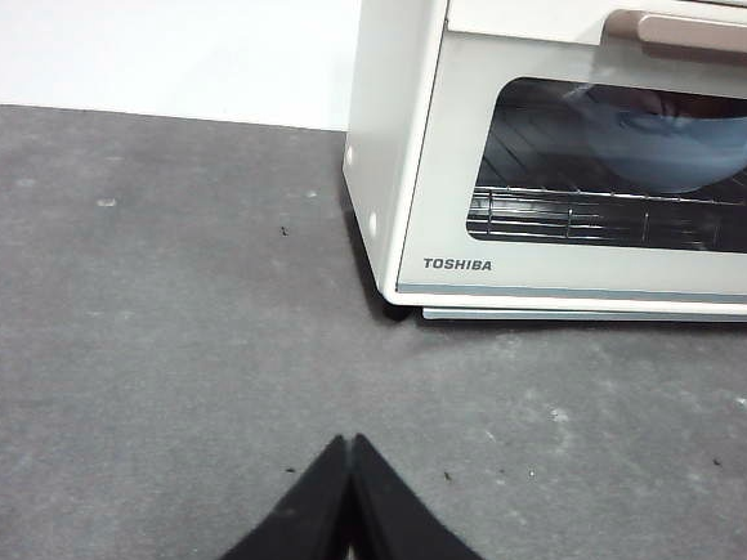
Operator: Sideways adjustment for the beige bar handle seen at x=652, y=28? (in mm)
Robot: Right by 128 millimeters.
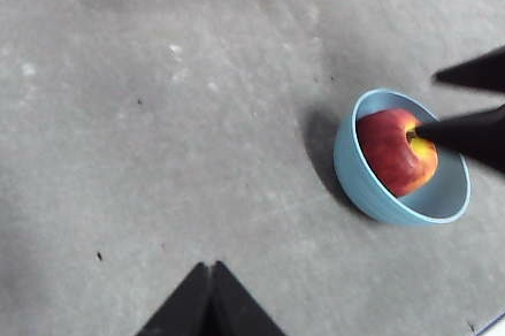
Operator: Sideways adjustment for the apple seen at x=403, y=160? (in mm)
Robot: Right by 150 millimeters.
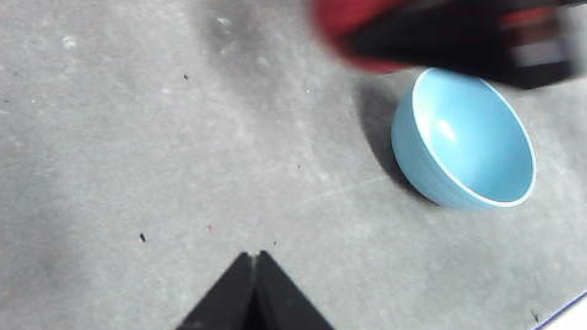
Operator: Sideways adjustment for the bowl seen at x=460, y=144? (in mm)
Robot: Right by 179 millimeters.
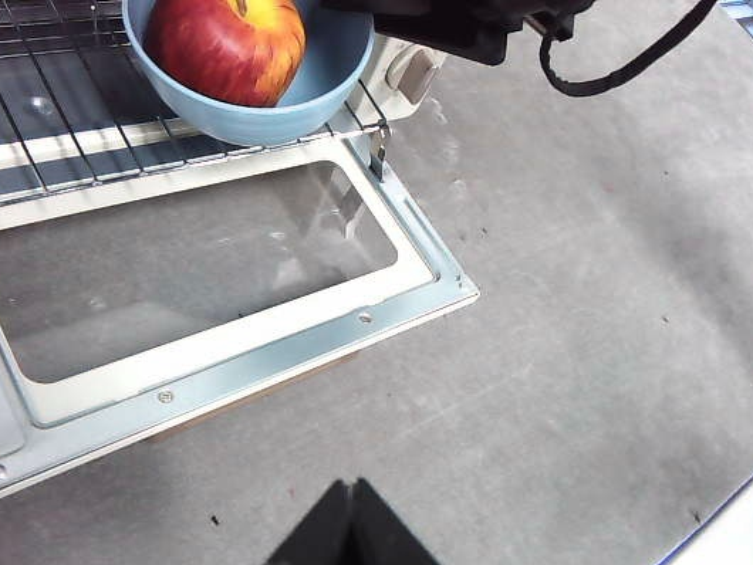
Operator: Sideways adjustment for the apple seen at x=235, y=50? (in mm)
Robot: Left by 55 millimeters.
